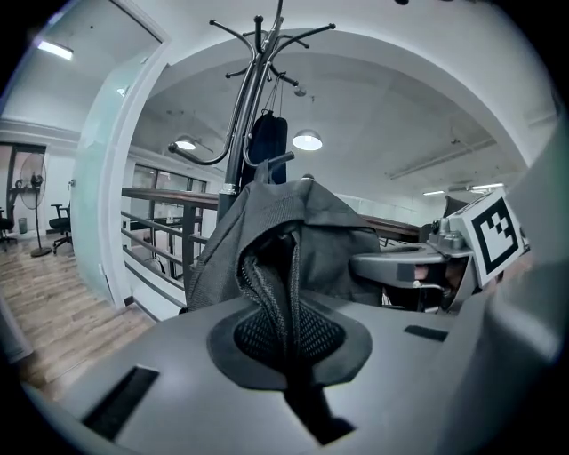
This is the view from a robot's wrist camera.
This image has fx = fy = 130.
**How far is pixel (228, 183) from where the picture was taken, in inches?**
Roughly 10.0 inches.

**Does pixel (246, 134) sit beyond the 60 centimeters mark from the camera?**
No.

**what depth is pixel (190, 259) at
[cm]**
Roughly 65.4 centimeters.

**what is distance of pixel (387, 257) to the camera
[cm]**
Roughly 11.7 centimeters.

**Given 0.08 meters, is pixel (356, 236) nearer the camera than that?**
No.

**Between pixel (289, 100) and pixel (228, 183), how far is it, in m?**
Roughly 3.219 meters.

